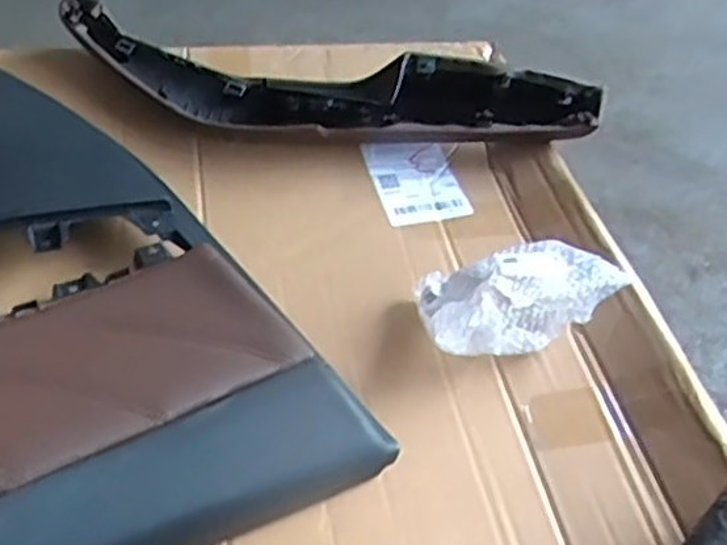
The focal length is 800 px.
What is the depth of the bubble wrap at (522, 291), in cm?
76.5
